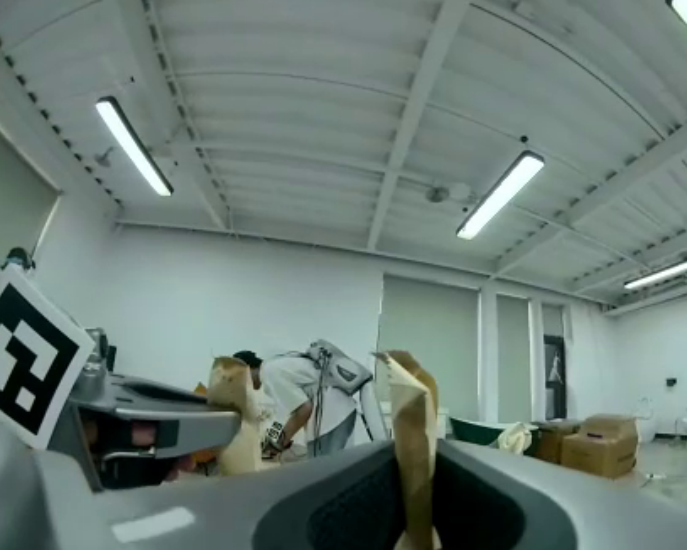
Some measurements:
Q1. The point at (x=291, y=179) and the point at (x=601, y=260): distance?
1. 4.2 m
2. 2.2 m
A1. 1

Q2. The point at (x=412, y=203) and the point at (x=601, y=355): distance?
1. 4.5 m
2. 2.1 m
A2. 1

Q3. The point at (x=466, y=318) and the point at (x=492, y=83): distance?
1. 1.5 m
2. 3.0 m
A3. 2

Q4. Range to the point at (x=311, y=184)?
1. 0.7 m
2. 1.4 m
3. 2.7 m
4. 0.4 m
A4. 3

Q5. What's the z-distance of the point at (x=291, y=179) from the camera?
1. 2.6 m
2. 4.3 m
A5. 1

Q6. What's the distance to the point at (x=412, y=203) from the camera position?
1. 1.5 m
2. 0.9 m
3. 2.6 m
A6. 3

Q7. What's nearer the camera in this picture, the point at (x=492, y=83) or the point at (x=601, y=355)?
1. the point at (x=601, y=355)
2. the point at (x=492, y=83)
A7. 2

